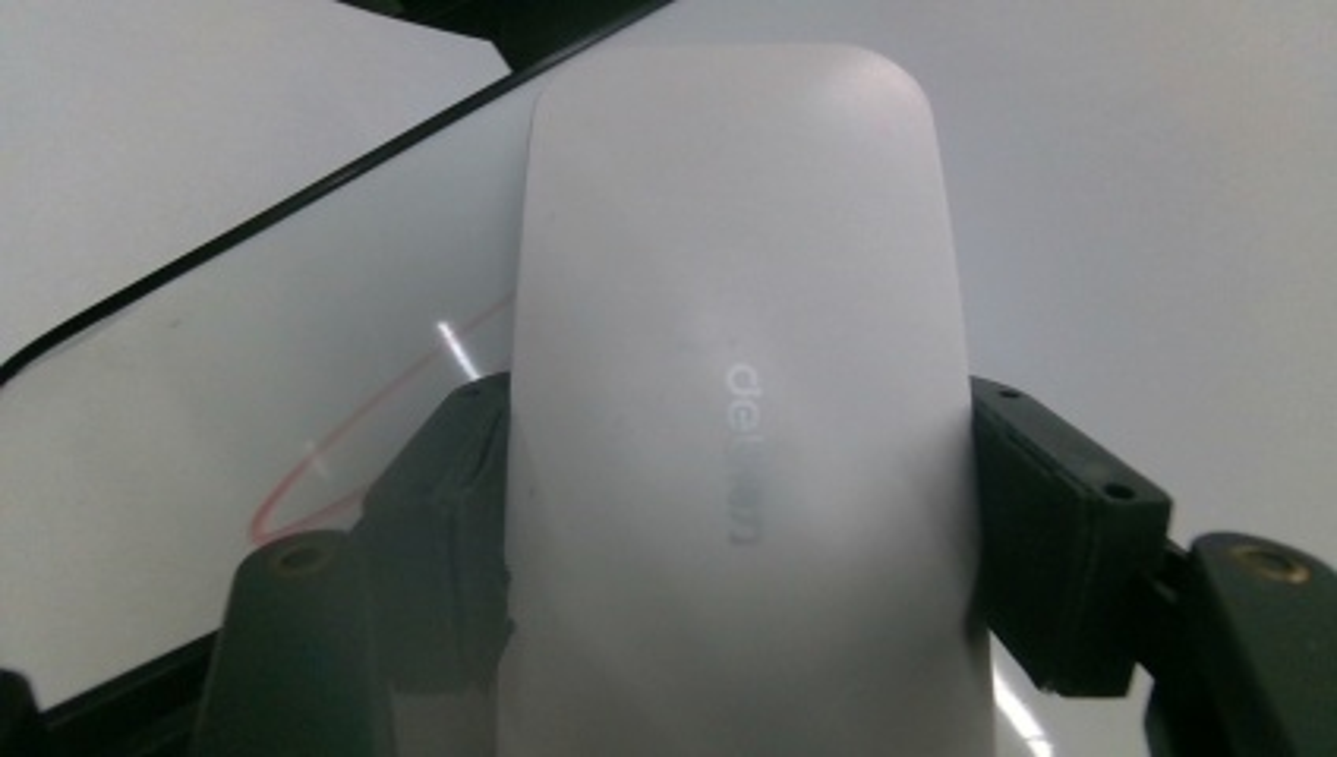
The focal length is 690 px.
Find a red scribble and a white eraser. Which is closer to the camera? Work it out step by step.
Red scribble: at (420, 367), depth ~ 11.7 cm
White eraser: at (739, 499), depth ~ 8.1 cm
Compare the depths: 8.1 < 11.7
Closer: white eraser
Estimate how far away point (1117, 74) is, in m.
0.125
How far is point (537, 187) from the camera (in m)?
0.094
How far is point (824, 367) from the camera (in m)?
0.085
